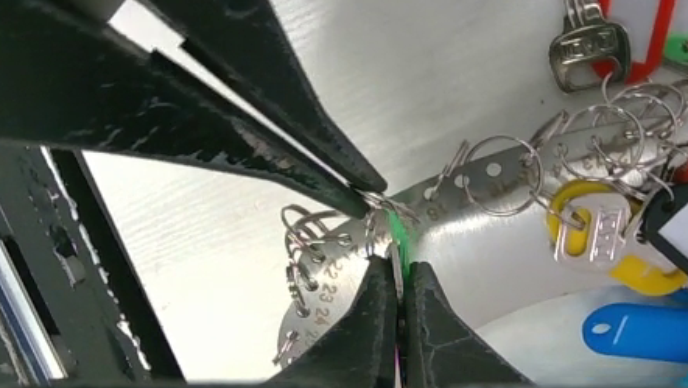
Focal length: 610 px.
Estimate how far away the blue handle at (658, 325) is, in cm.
20.3
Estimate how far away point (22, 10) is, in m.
0.067
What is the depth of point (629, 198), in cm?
16.7
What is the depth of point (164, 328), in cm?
26.0
